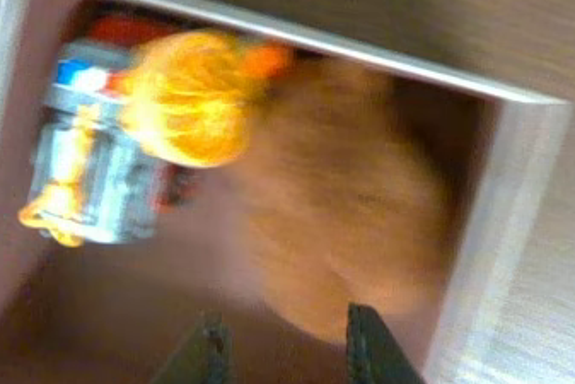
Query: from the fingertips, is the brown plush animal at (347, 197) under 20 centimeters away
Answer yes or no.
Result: Yes.
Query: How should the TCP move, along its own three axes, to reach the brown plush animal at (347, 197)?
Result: Right: 2.6 centimeters, down: 2.9 centimeters, forward: 9.7 centimeters.
